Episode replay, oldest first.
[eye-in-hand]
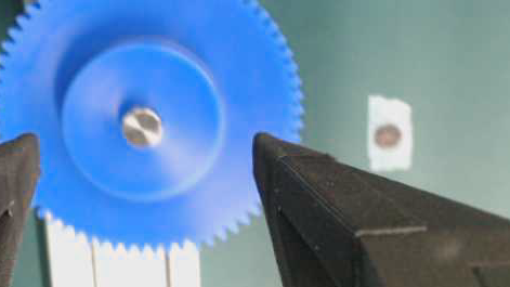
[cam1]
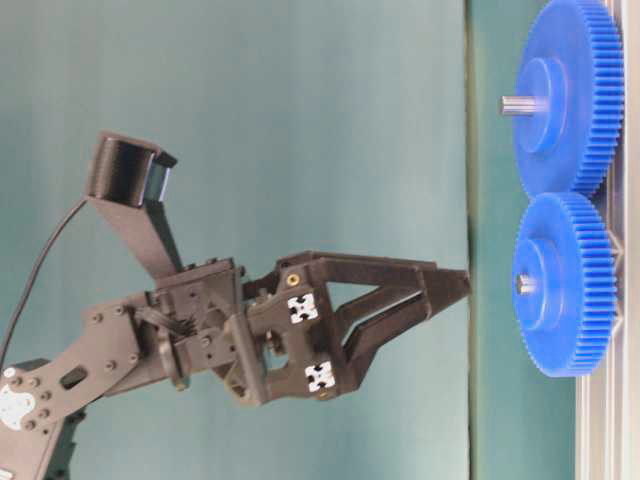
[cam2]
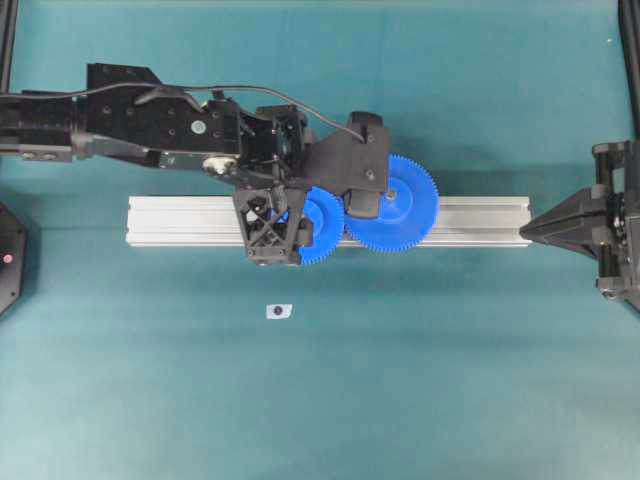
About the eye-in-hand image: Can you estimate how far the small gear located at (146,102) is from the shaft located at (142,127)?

8 millimetres.

